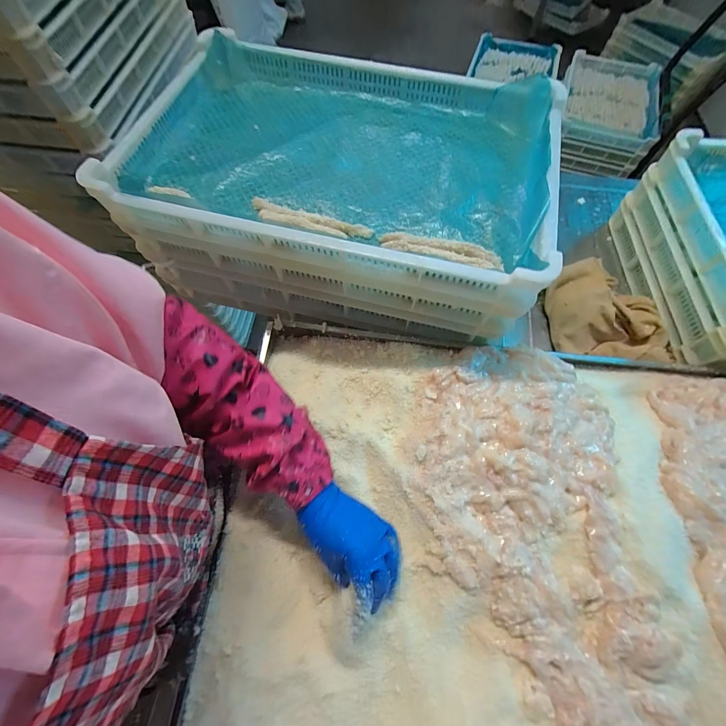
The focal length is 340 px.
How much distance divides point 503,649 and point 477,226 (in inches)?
19.31

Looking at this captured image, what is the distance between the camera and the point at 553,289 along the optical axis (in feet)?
2.01

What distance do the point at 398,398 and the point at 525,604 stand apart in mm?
260

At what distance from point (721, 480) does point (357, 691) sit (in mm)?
465

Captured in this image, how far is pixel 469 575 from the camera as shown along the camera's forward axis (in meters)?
0.36

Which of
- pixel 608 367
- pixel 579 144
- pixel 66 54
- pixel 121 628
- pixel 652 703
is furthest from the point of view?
pixel 579 144

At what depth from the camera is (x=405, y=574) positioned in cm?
38.5

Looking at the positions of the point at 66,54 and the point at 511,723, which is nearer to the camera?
the point at 511,723

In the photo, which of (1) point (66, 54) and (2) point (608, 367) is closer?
(2) point (608, 367)

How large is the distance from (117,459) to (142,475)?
2.6cm

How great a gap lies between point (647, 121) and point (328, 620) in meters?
2.02

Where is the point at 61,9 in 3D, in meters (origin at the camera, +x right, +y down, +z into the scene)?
(-0.547, -0.640, 0.607)

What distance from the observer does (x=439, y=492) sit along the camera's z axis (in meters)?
0.39

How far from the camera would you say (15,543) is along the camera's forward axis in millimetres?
148

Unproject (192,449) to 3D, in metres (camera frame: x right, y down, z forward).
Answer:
(-0.130, 0.066, 0.255)

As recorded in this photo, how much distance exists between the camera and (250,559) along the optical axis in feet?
1.26

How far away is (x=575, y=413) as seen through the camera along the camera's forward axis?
1.412 ft

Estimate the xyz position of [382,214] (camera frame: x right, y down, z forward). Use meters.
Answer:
(0.027, -0.206, 0.466)

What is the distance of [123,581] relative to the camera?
0.18 m

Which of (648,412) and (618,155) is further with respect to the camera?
(618,155)

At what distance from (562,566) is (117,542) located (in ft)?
1.34

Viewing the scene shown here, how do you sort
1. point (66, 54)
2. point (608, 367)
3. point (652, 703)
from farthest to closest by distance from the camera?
1. point (66, 54)
2. point (608, 367)
3. point (652, 703)

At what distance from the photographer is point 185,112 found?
543 mm
